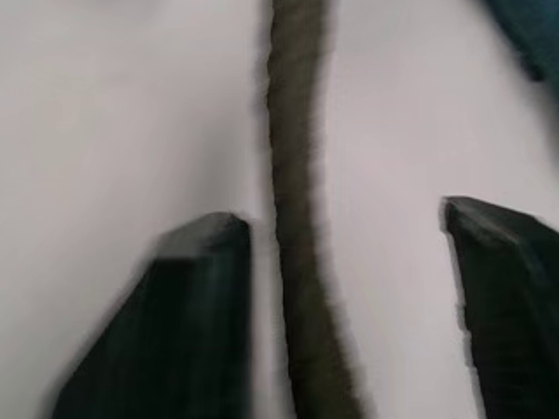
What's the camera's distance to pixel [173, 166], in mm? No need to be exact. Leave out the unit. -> 190
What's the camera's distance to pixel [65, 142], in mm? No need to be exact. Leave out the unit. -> 194
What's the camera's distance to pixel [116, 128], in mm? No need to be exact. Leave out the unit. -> 197
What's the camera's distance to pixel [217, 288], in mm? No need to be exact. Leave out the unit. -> 75
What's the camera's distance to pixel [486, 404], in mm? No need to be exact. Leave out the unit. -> 83
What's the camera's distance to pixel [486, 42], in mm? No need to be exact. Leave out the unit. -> 222
